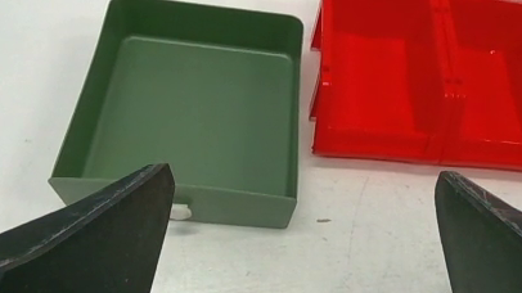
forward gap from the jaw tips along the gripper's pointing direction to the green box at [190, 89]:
10.1 inches
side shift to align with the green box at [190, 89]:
left: 4.9 inches
